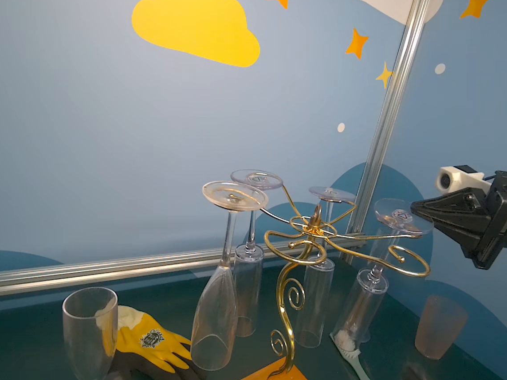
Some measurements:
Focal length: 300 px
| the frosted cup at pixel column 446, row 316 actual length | 5.1 in |
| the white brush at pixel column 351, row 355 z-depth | 24.4 in |
